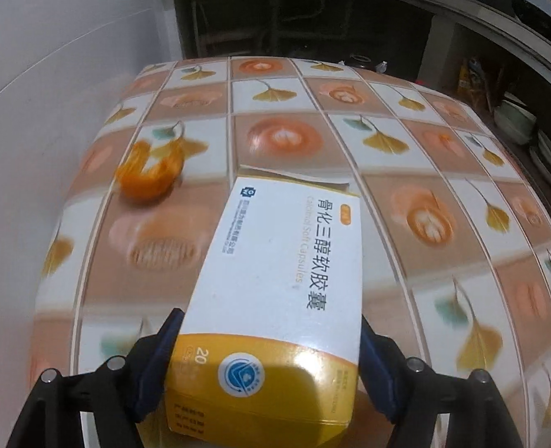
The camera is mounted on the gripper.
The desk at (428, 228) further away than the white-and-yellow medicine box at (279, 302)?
yes
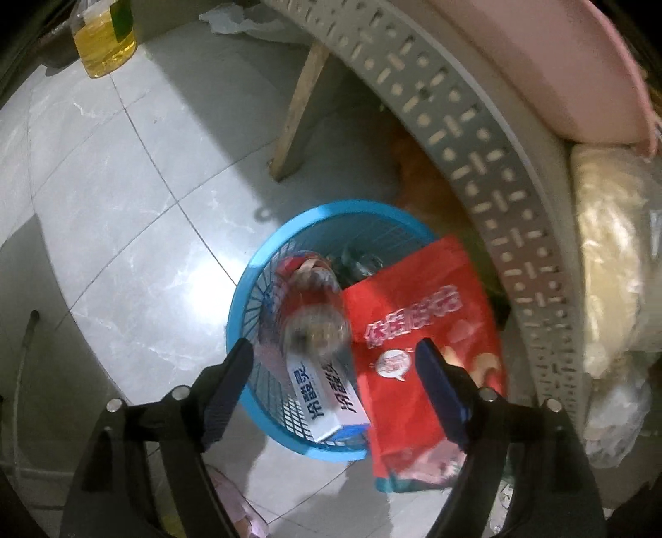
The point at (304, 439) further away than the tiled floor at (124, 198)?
no
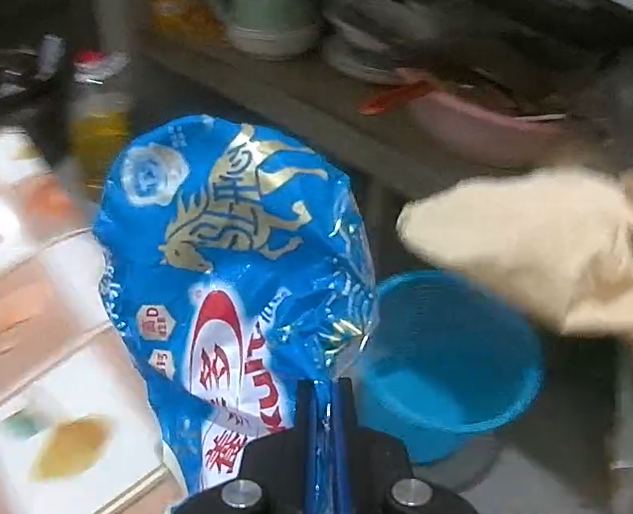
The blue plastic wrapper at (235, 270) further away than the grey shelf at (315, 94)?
no
